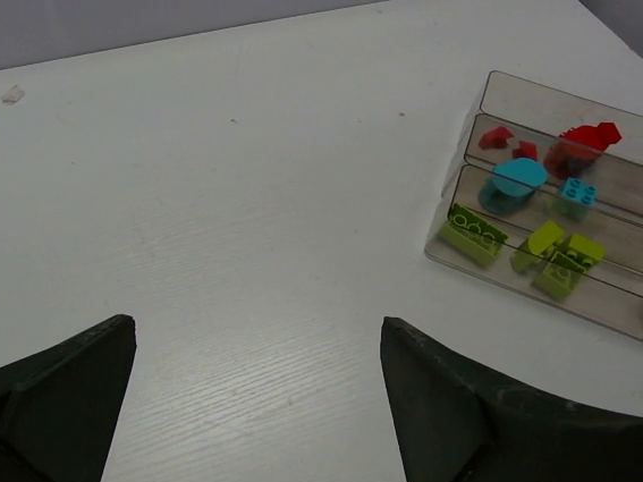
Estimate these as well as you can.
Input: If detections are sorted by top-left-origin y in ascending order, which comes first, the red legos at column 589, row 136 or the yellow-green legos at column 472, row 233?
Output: the red legos
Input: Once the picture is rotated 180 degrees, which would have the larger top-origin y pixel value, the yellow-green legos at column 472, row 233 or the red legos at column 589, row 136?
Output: the red legos
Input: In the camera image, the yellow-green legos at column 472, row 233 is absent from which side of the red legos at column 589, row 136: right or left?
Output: right
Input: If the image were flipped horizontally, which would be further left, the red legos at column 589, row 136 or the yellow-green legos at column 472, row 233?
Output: the red legos
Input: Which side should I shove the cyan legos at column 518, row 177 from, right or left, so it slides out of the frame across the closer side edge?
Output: left
